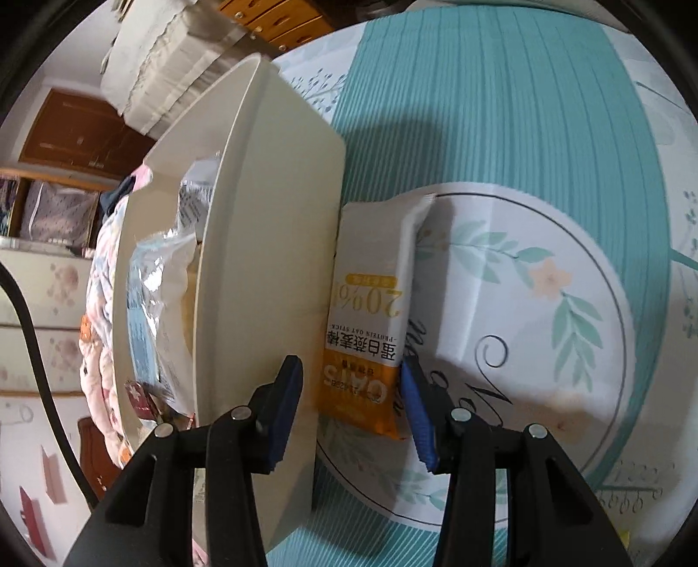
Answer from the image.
Report the depth value at the tablecloth at 502,109. In inches, please. Use a full sentence.
Answer:
The camera is separated from the tablecloth at 502,109 by 4.1 inches.
Which is at less depth: the cream bin at 271,244 or the small dark red wrapper at 140,399? Use a full sentence.
Answer:
Between the small dark red wrapper at 140,399 and the cream bin at 271,244, the nearer to the camera turns out to be the cream bin.
Let me know the depth of the oat bar packet at 373,314. In inches, please. Use a full sentence.
Answer:
The oat bar packet at 373,314 appears at a camera distance of 4.9 inches.
Say how far the oat bar packet at 373,314 is from the small dark red wrapper at 140,399. In inches, please. Use a full sentence.
Answer:
The oat bar packet at 373,314 and the small dark red wrapper at 140,399 are 8.3 inches apart.
Find the depth of the spot at pixel 446,264. In inches, please. Use a full sentence.
Answer:
The image puts the spot at pixel 446,264 at a depth of 4.9 inches.
